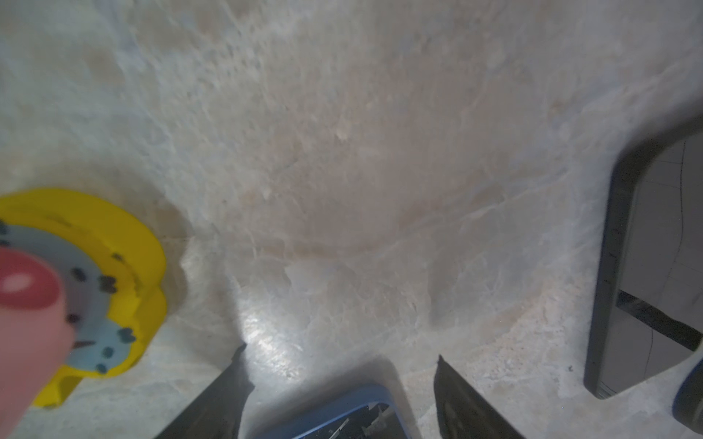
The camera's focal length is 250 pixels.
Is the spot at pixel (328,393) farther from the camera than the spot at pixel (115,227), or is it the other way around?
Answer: the spot at pixel (328,393)
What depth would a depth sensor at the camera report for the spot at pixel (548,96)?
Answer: 3.3 in
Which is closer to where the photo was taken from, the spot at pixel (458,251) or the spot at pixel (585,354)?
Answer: the spot at pixel (458,251)
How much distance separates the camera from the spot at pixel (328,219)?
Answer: 3.1 in
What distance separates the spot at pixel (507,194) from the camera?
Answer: 3.6 in
